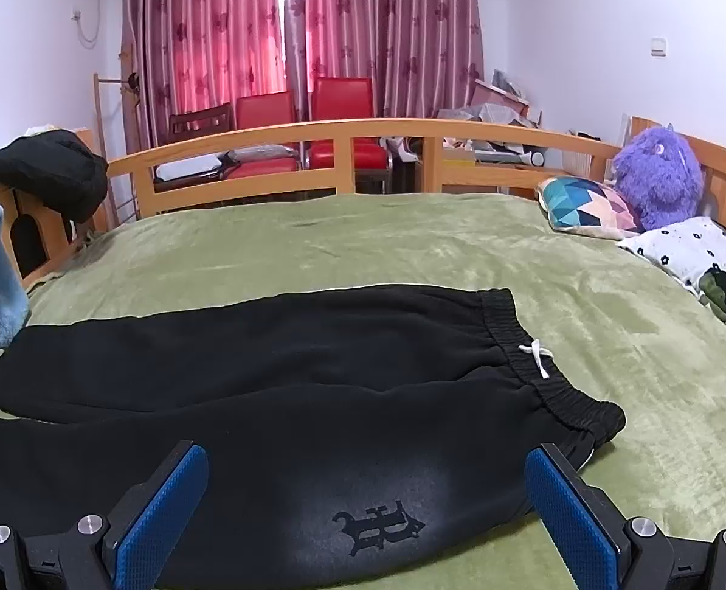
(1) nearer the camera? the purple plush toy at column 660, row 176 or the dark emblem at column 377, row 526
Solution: the dark emblem
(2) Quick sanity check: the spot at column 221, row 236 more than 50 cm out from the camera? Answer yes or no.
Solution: yes
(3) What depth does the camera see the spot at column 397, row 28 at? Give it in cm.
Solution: 197.3 cm
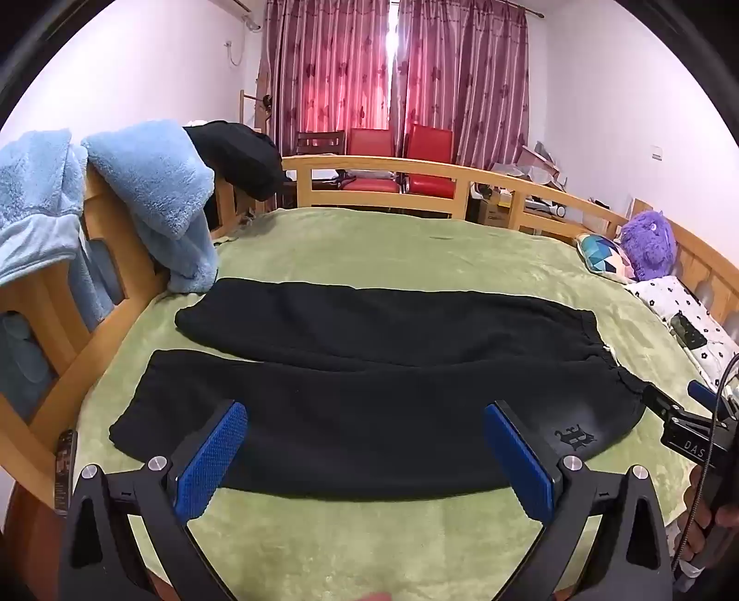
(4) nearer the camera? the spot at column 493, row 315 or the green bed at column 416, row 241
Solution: the spot at column 493, row 315
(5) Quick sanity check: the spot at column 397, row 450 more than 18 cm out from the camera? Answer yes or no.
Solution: yes
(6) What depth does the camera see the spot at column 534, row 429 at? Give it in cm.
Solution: 33.2 cm
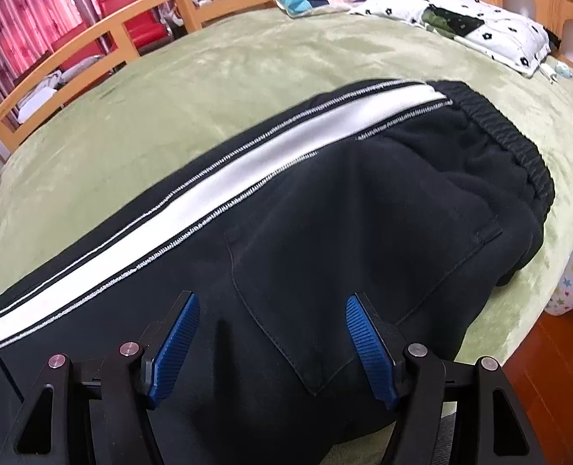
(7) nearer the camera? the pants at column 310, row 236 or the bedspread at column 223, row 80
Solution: the pants
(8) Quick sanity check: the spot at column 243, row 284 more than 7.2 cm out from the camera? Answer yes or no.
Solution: yes
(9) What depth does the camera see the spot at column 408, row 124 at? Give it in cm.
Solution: 20.0 cm
